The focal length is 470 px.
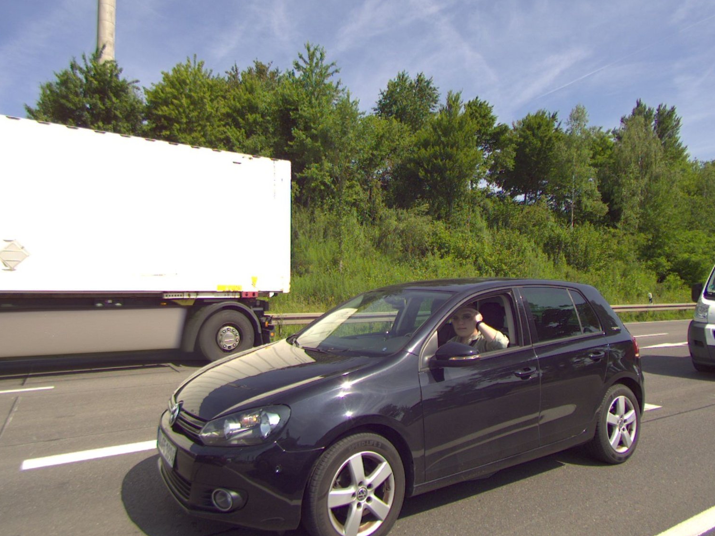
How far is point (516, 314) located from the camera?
3.41 meters

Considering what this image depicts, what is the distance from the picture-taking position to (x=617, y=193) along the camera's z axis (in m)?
39.8

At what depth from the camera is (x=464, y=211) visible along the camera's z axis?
35021 millimetres

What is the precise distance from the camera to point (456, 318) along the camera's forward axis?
12.0ft

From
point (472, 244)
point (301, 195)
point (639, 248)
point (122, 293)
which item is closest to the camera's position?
point (122, 293)

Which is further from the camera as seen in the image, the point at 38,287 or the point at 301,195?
the point at 301,195

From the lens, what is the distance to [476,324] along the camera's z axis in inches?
136

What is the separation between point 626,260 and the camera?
38342 mm

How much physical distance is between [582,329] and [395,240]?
24.5 meters

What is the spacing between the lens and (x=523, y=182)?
149 feet

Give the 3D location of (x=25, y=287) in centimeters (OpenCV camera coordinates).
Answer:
(-520, 29, 714)

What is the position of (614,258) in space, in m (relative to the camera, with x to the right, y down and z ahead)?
(19.60, -0.66, 36.76)

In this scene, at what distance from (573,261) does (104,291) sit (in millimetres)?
33438

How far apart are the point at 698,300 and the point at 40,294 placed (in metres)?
11.4

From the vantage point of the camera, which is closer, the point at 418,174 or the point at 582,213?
the point at 418,174

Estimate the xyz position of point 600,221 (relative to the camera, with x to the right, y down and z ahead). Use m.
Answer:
(20.20, -3.74, 40.00)

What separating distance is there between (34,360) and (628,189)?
157 feet

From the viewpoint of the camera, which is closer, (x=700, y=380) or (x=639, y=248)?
(x=700, y=380)

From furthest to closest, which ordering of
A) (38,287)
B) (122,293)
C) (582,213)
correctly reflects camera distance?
(582,213), (122,293), (38,287)

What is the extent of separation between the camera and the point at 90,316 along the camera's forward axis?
783 cm

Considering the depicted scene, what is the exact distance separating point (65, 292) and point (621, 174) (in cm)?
4228

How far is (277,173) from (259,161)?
0.43 metres

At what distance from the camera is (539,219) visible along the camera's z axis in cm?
3800
